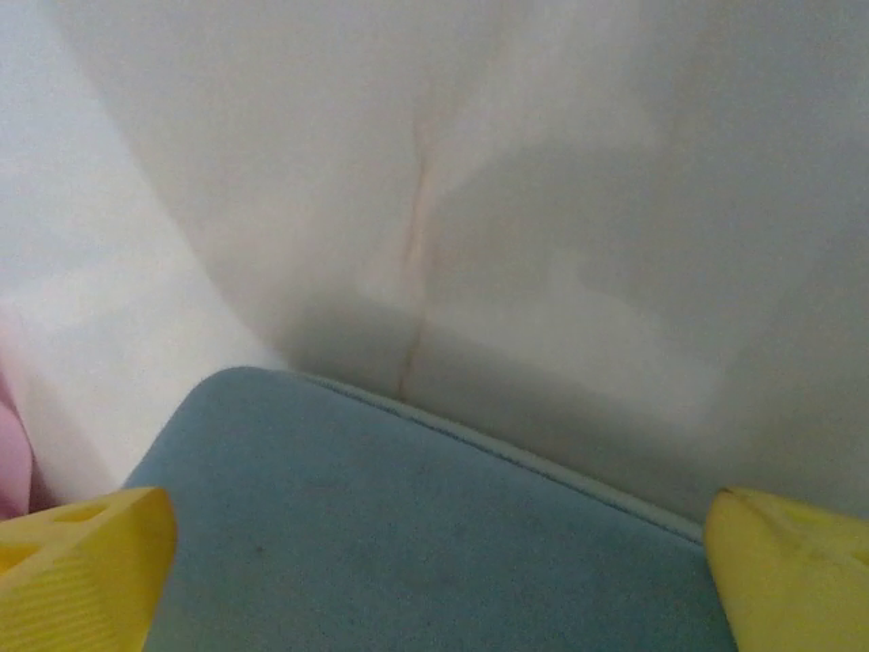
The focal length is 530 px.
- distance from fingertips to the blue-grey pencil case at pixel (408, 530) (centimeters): 0.6
